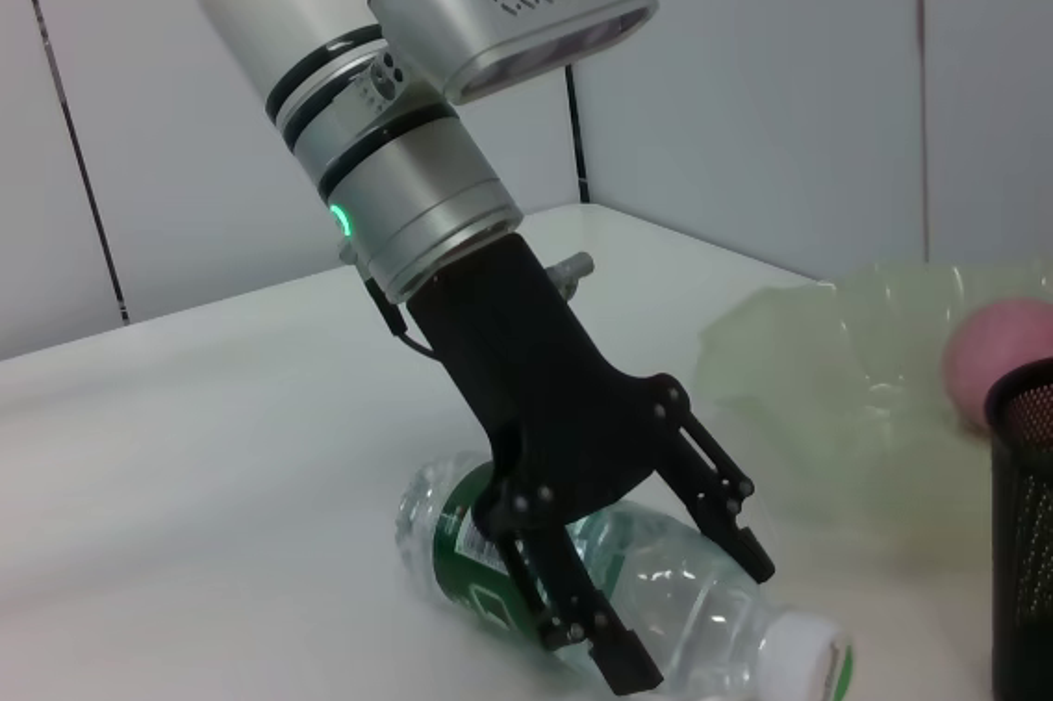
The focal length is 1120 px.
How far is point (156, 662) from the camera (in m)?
0.467
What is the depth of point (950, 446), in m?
0.518
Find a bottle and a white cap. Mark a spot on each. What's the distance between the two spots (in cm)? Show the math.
Bottle: pixel (722, 644), depth ≈ 36.4 cm
White cap: pixel (803, 662), depth ≈ 34.9 cm
Offset in the image plane ≈ 2.2 cm
Depth offset = 36.4 − 34.9 = 1.5 cm
Straight-line distance = √(offset in the image plane² + depth offset²) = √(2.2² + 1.5²) = 2.7 cm
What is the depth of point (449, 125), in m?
0.382
